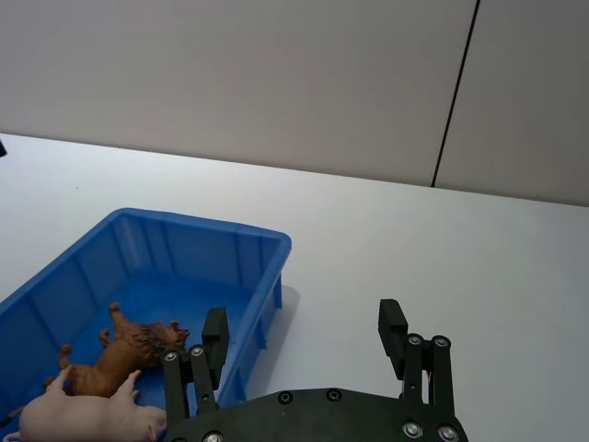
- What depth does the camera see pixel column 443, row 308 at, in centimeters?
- 34.7 centimeters
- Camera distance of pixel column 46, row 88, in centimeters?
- 60.9 centimeters
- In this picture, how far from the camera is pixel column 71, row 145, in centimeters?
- 62.9 centimeters
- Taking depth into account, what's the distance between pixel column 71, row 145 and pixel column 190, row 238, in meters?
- 0.437 meters
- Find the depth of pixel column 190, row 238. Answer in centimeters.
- 34.0 centimeters
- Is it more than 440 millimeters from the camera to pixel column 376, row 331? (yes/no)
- no
